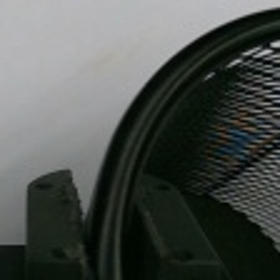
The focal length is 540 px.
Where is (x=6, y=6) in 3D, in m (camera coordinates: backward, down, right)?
(-0.217, -0.054, -0.054)

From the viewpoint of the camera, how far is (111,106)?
0.206 metres

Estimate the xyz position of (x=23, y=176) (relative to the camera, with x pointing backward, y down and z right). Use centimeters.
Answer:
(-18.9, 1.3, -4.1)

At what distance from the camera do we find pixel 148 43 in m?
0.220

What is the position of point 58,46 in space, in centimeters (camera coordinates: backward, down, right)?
(-21.3, -3.7, -3.2)

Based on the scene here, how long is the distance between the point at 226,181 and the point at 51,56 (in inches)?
3.18

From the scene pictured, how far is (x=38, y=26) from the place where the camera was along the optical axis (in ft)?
0.708

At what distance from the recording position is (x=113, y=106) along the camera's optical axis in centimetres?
20.6

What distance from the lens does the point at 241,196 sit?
201 millimetres

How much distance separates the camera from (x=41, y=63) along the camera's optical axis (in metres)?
0.209

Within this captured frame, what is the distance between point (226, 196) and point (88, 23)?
0.282 ft

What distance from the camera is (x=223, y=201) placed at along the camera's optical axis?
203mm

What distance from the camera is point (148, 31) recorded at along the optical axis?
0.731ft

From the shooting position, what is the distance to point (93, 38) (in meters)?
0.217
